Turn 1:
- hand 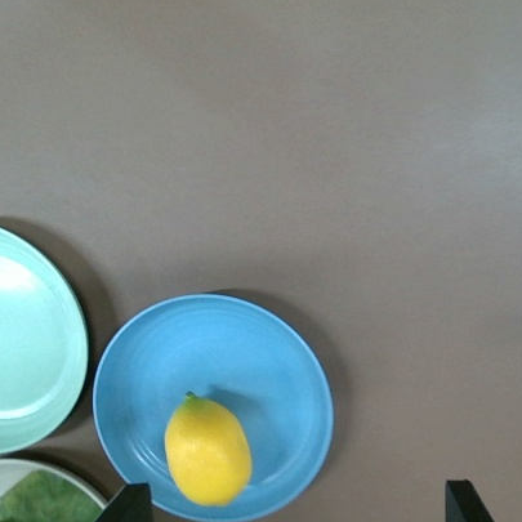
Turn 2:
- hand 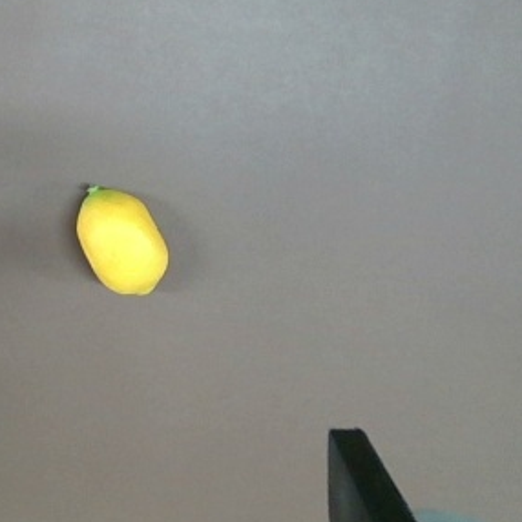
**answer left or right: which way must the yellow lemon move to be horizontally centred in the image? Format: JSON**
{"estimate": "right"}

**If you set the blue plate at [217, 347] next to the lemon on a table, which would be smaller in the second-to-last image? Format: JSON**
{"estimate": "lemon"}

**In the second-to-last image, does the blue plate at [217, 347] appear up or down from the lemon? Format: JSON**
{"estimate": "up"}

